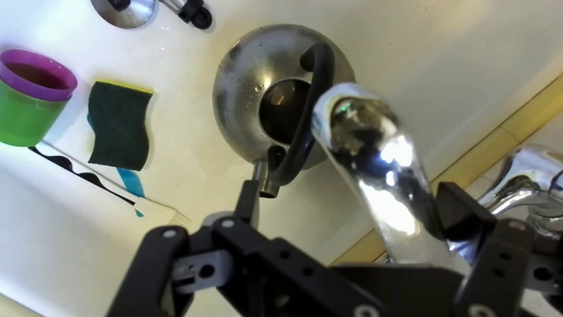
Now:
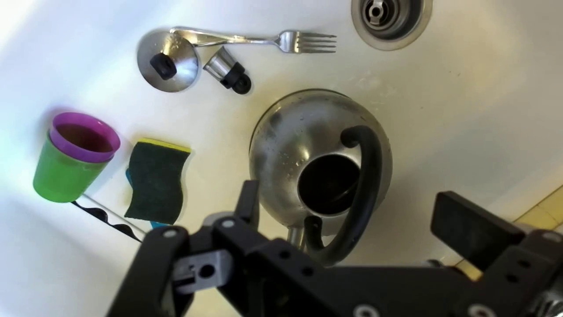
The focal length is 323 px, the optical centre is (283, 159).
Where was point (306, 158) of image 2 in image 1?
[265, 83]
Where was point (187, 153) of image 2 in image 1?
[149, 94]
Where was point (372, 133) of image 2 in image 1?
[328, 48]
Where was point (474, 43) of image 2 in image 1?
out of view
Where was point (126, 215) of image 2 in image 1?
[90, 161]
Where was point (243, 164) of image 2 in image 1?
[208, 106]
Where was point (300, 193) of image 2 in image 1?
[261, 122]
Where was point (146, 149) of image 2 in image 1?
[105, 89]
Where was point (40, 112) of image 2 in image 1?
out of view
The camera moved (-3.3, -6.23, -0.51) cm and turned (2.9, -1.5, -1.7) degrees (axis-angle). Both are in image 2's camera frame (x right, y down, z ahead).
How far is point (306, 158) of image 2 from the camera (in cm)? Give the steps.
In image 1: (265, 83)
Lens distortion: small
Corrected for the turn = (265, 83) rotated by (-2.9, 1.5, 1.7) degrees = (276, 100)
Parallax in y = 100 - 158 = -58 px
Pixels from centre = 100 - 159 = -59 px
Depth = (focal length * move down - pixels from centre * move ahead) / parallax = (323 * (-6.23) - (-59) * (-0.51)) / (-58) = (-2012.29 - 30.09) / (-58) = -2042.38 / (-58) = 35.2 cm
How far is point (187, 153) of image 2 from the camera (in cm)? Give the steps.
In image 1: (149, 94)
Lens distortion: small
Corrected for the turn = (149, 94) rotated by (-2.9, 1.5, 1.7) degrees = (162, 108)
Parallax in y = 108 - 153 = -45 px
Pixels from centre = 108 - 159 = -51 px
Depth = (focal length * move down - pixels from centre * move ahead) / parallax = (323 * (-6.23) - (-51) * (-0.51)) / (-45) = (-2012.29 - 26.01) / (-45) = -2038.3 / (-45) = 45.3 cm
